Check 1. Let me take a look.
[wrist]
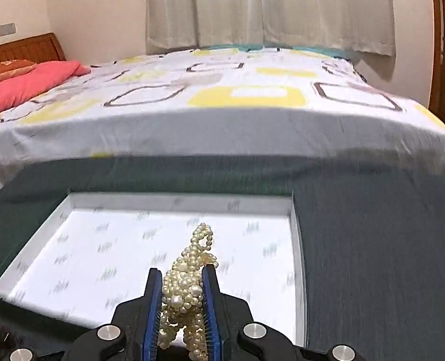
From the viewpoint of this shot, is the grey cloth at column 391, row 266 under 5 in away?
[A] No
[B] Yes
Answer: A
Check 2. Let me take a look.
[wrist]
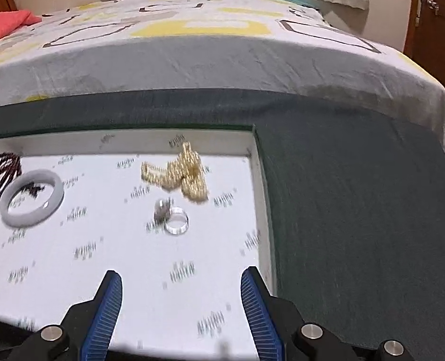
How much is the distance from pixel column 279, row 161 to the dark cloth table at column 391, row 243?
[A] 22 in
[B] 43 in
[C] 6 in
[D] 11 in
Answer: C
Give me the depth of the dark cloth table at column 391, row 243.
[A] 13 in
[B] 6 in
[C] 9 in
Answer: C
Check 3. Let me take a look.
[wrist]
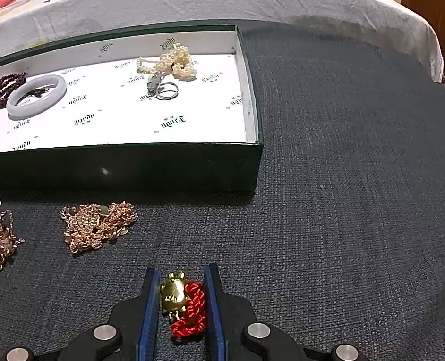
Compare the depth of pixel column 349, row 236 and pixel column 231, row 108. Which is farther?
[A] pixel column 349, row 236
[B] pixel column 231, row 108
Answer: B
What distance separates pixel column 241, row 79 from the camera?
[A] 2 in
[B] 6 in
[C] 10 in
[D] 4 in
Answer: C
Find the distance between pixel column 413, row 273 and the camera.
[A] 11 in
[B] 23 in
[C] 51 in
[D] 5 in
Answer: D
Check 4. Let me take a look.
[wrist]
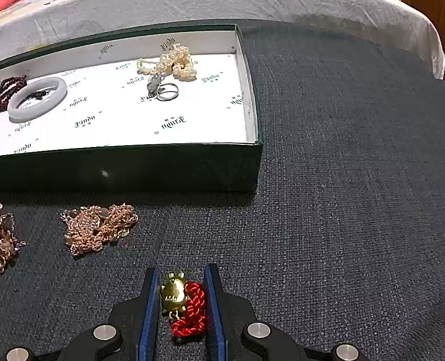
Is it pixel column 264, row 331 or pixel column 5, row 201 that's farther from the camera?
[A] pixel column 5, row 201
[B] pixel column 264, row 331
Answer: A
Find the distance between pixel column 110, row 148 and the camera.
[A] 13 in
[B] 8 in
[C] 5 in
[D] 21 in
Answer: C
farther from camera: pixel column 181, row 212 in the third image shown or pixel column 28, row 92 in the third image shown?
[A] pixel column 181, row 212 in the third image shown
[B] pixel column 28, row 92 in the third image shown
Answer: B
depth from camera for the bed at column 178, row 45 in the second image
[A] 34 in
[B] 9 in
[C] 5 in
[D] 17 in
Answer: D
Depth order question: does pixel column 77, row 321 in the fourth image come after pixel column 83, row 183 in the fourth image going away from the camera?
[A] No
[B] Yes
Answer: A
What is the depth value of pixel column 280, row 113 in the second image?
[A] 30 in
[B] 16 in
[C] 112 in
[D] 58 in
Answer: B
